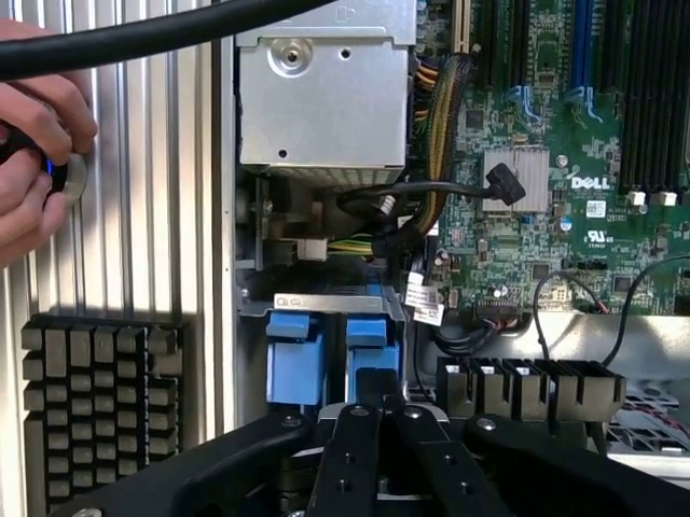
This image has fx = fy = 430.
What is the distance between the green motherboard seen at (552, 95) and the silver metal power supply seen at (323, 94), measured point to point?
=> around 0.211 m
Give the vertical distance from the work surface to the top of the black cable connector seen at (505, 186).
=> around 0.087 m
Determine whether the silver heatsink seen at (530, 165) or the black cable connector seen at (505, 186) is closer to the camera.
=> the black cable connector
